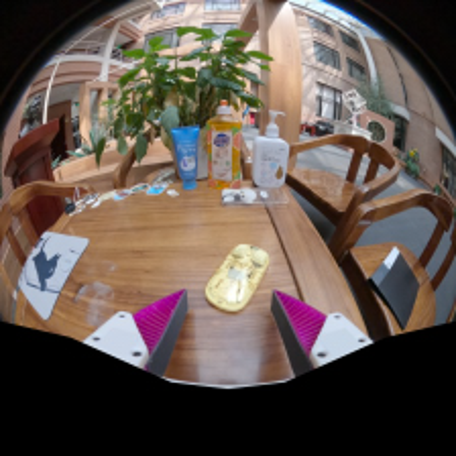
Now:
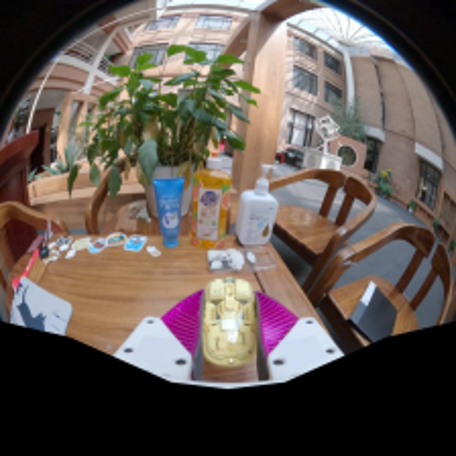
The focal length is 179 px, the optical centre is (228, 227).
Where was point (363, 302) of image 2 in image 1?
[385, 264]
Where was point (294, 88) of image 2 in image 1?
[317, 62]
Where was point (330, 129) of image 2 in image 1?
[357, 102]
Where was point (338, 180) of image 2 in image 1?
[363, 145]
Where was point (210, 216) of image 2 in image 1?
[223, 157]
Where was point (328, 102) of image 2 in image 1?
[353, 78]
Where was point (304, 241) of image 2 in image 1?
[328, 199]
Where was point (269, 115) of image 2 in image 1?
[290, 83]
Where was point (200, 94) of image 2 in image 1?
[216, 65]
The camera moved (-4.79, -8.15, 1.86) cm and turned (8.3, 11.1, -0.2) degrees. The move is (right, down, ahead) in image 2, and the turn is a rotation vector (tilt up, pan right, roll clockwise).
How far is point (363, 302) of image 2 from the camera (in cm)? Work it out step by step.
Match in image 1: (385, 264)
Lens distortion: too large to triangulate
Depth: about 45.7 cm
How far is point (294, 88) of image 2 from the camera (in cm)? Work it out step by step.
Match in image 1: (317, 62)
Lens distortion: too large to triangulate
Depth: about 510.0 cm
